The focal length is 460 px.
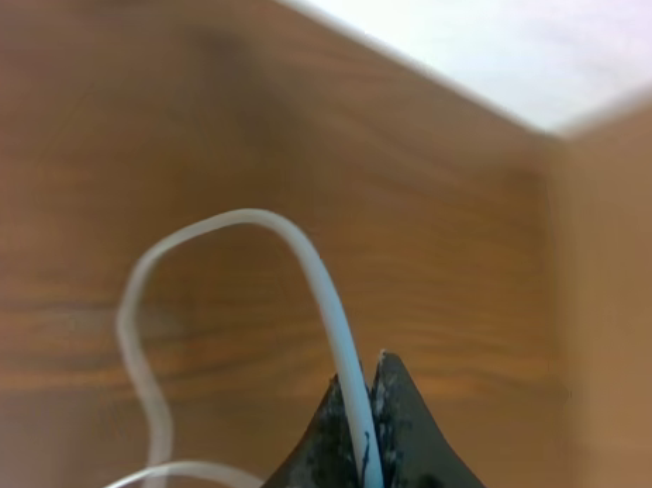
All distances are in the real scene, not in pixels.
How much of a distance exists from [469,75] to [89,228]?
432 millimetres

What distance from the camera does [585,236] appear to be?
576 millimetres

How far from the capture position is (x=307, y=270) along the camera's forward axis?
36.4 centimetres

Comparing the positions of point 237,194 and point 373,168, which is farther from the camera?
point 373,168

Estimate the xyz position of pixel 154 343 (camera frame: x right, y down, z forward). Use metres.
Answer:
(-0.107, 0.063, 0.297)

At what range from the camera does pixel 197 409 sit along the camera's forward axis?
299mm

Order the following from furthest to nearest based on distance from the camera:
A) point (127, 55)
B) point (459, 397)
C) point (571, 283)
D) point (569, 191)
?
point (569, 191), point (571, 283), point (459, 397), point (127, 55)

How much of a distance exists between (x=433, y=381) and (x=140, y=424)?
0.783 ft

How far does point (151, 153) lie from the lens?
1.065 ft

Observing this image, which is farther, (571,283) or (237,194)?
(571,283)

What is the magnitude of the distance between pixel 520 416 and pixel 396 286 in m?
0.20

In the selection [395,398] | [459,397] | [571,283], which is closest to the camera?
[395,398]

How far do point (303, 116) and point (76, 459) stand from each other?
29.2 cm

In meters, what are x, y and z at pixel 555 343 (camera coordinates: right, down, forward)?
(0.263, 0.114, 0.503)

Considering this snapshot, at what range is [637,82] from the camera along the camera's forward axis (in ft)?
1.73

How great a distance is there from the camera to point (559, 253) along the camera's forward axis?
1.806ft

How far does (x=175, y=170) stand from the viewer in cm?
33.0

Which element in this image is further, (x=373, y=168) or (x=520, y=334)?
(x=520, y=334)

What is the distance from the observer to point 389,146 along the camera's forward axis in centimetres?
44.1

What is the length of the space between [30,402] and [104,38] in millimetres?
240

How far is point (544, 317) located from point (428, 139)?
0.791 feet

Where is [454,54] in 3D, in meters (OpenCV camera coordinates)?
(0.142, -0.210, 0.492)

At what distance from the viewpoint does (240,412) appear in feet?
1.02
